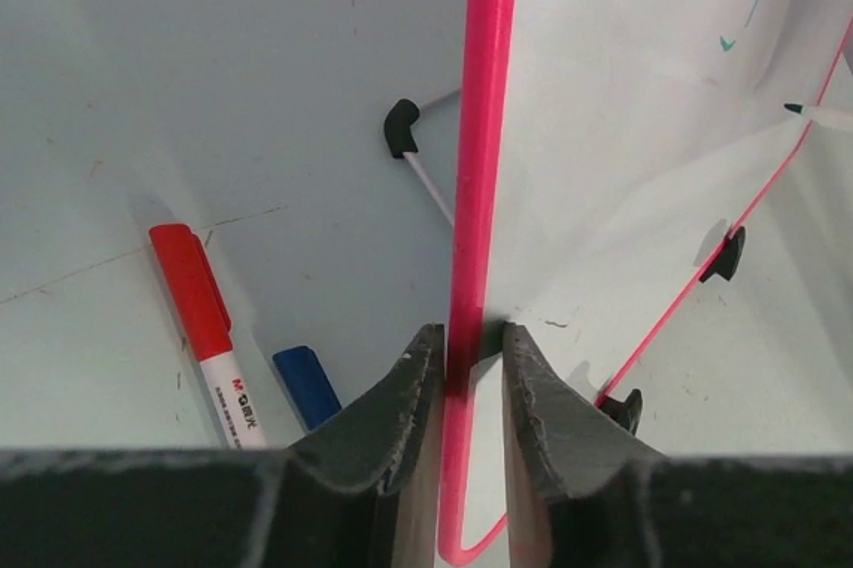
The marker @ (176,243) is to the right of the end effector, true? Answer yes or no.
No.
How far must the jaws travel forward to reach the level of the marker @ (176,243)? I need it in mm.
Close to 49 millimetres.
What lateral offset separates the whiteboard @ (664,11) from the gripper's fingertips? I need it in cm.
4.5 centimetres to the right or so.
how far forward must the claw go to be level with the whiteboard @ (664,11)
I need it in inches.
Around 2.4 inches to go.
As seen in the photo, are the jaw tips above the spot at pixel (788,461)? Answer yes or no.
Yes.
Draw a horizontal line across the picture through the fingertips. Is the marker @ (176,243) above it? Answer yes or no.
Yes.
